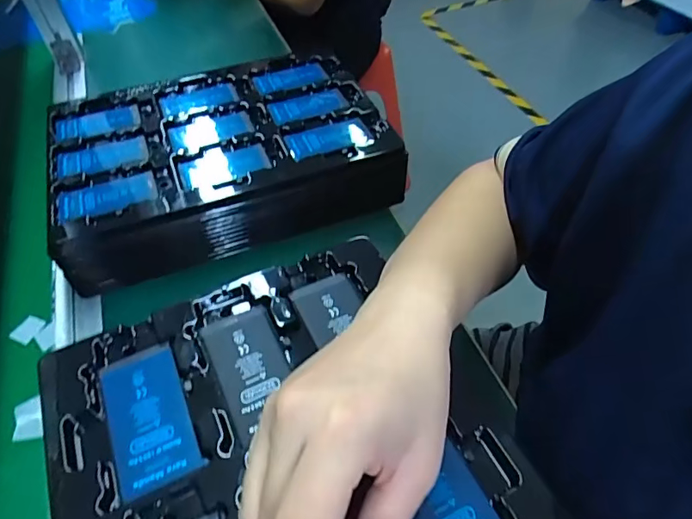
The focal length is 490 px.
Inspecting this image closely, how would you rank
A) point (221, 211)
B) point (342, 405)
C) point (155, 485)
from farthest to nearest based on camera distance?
point (221, 211) → point (155, 485) → point (342, 405)

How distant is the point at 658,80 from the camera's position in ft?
0.735

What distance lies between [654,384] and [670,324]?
29 millimetres

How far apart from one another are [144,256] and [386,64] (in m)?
0.900

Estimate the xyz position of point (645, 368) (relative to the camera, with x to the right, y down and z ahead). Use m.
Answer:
(0.136, 0.049, 0.222)

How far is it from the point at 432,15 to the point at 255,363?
2.148 metres

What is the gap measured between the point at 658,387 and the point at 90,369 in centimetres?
30.1

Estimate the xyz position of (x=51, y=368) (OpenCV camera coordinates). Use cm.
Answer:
(-17.7, 6.5, 29.8)

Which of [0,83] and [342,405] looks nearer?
[342,405]

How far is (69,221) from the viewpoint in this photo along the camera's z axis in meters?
0.434

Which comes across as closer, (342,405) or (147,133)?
(342,405)

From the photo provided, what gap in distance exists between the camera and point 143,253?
0.453 metres

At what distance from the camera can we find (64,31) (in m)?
0.714

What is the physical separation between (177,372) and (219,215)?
0.194 meters

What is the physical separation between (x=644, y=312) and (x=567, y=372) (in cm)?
7.4

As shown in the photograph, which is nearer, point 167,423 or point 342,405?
point 342,405

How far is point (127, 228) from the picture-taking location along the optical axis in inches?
17.08

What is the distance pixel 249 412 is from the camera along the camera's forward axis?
28.3cm

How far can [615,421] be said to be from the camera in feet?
0.782

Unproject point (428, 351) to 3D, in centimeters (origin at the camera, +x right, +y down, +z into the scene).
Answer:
(3.7, 4.2, 22.4)

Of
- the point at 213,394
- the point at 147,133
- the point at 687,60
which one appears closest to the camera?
the point at 687,60

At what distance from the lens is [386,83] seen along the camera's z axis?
3.918ft

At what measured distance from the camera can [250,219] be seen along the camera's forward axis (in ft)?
1.550
